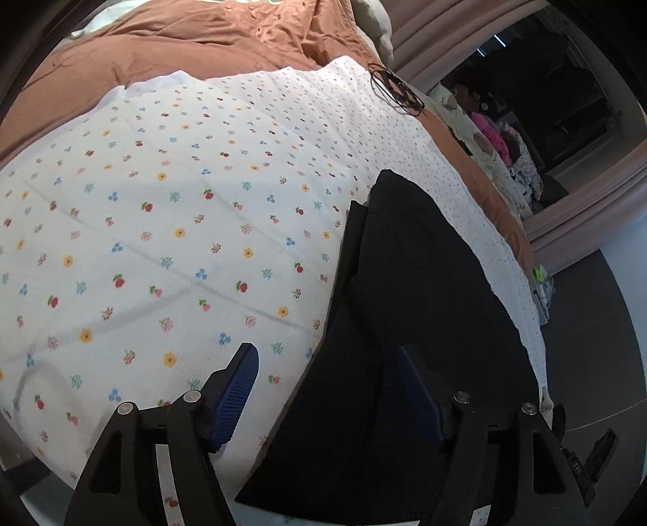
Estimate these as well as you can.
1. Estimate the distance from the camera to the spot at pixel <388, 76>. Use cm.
Looks like 55.9cm.
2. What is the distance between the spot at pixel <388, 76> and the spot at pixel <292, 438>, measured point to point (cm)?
My estimate is 87.1cm.
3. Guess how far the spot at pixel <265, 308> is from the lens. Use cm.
Roughly 15.5cm from the viewpoint.
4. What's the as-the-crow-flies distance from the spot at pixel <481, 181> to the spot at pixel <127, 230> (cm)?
The distance is about 93.7cm.
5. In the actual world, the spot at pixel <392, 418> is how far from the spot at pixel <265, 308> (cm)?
11.6cm
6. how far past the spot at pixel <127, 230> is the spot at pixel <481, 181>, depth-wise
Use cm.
About 57.8cm further away.
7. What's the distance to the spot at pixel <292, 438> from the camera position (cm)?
Roughly 12.0cm from the viewpoint.
